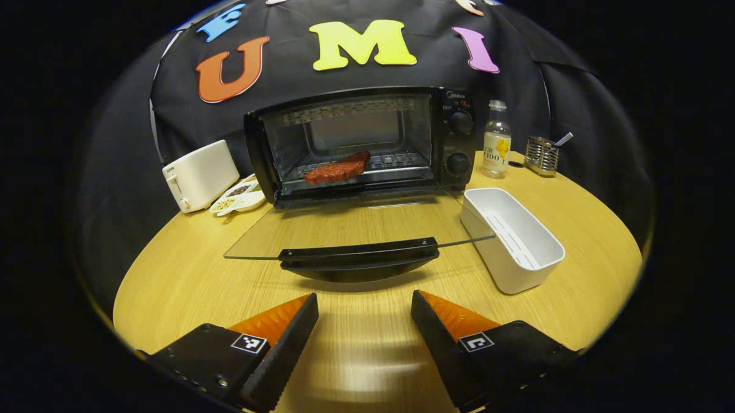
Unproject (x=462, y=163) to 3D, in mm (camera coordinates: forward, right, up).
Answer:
(250, 134, 70)

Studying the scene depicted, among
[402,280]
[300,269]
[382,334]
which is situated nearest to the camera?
[382,334]

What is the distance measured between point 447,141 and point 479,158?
0.914 feet

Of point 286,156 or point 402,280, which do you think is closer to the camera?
point 402,280

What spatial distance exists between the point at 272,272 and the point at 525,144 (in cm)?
93.9

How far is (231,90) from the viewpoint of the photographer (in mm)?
411

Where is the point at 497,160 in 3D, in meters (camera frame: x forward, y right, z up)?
(0.311, 0.250, 0.103)

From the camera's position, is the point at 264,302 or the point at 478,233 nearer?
the point at 264,302

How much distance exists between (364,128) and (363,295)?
41.8 centimetres

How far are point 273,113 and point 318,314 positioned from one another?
0.274 m

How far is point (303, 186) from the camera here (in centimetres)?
29.4

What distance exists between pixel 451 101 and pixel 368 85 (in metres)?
0.393

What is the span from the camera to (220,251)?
0.742 ft

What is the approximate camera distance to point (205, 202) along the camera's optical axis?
0.350 m

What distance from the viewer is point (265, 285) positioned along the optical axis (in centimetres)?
17.1

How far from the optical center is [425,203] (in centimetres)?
28.6

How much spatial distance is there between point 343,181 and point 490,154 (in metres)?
0.284

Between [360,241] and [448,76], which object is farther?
[448,76]

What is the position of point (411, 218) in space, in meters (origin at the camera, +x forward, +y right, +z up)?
(0.257, 0.058, -0.018)

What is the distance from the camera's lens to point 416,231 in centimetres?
23.3

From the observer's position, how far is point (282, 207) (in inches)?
11.35

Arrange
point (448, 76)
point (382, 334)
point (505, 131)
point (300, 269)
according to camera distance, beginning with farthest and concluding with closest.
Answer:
point (448, 76) > point (505, 131) > point (300, 269) > point (382, 334)

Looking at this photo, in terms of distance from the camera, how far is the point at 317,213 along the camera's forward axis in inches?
11.60
